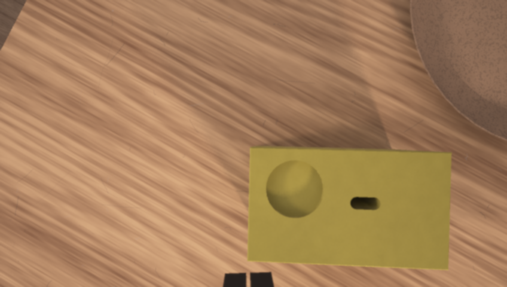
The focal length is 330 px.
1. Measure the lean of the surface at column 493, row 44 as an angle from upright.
90°
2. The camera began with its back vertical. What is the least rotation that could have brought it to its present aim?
87°
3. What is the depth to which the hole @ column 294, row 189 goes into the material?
0.004 metres
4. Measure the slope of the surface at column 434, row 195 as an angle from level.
0°
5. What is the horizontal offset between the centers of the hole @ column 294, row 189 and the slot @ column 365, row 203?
0.034 metres
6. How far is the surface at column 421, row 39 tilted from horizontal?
31°
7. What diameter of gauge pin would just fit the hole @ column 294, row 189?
0.027 metres
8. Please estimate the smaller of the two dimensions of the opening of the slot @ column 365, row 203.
0.006 metres
